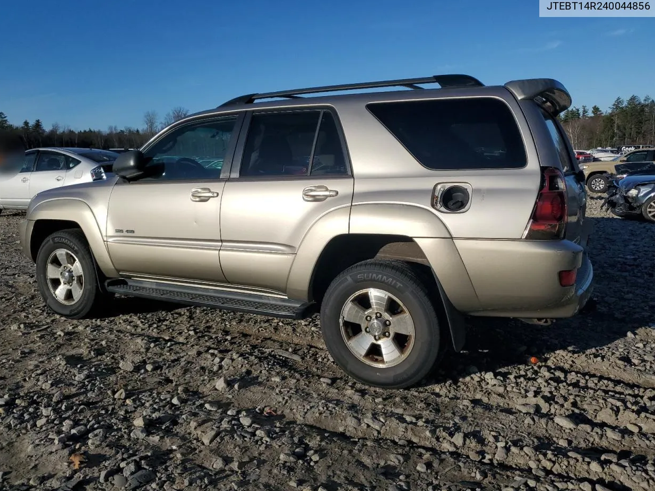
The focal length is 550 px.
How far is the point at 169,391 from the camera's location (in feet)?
11.6

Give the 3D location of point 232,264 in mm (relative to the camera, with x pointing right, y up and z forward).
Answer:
(-701, -141, 4074)

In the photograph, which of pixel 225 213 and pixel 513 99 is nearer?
pixel 513 99

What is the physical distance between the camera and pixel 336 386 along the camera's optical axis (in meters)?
3.62

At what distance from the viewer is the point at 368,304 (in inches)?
143

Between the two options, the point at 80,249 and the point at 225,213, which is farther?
the point at 80,249

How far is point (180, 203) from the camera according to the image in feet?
14.0

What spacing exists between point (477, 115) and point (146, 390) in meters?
2.74

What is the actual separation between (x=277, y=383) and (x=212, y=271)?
1.06 meters

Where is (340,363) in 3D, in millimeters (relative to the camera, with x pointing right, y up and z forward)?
(86, -783, 3670)

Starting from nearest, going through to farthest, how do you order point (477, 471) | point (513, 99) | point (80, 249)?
point (477, 471) < point (513, 99) < point (80, 249)

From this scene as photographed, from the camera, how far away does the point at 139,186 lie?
4.56 m

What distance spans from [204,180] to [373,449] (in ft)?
7.90

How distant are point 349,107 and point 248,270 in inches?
53.8

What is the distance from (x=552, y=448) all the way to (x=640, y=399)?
94 centimetres

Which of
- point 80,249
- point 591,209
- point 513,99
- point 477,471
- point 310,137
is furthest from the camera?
point 591,209

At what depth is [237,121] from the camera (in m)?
4.28

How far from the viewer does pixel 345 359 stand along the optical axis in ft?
11.9

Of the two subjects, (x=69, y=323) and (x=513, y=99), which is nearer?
(x=513, y=99)

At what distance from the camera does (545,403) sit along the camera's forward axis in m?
3.34

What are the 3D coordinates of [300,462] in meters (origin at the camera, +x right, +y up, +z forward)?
(-0.13, -1.06, 2.71)

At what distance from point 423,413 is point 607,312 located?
2.79 meters

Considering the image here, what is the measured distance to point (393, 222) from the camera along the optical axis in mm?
3432
